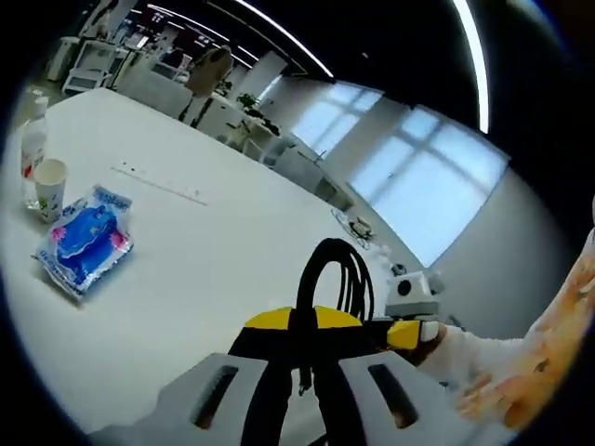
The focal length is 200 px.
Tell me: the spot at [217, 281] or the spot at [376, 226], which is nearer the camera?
The spot at [217, 281].
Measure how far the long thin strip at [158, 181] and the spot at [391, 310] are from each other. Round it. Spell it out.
Two feet.
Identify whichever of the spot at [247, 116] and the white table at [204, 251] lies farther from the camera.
The spot at [247, 116].
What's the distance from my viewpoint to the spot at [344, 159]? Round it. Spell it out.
Ten feet.
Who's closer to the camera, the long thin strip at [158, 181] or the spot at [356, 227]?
The long thin strip at [158, 181].
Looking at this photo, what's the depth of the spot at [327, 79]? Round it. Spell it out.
Thirteen feet.
